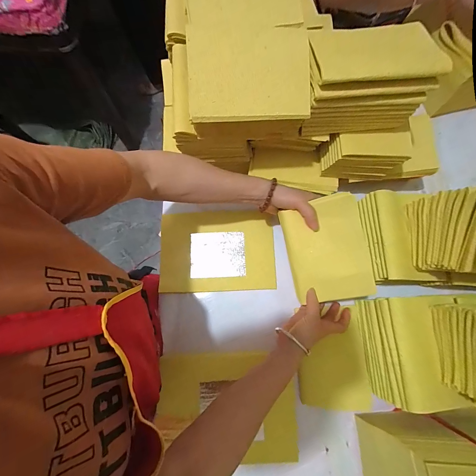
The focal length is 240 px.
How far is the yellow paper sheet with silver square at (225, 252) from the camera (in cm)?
48.3
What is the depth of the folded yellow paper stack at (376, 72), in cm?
34.8
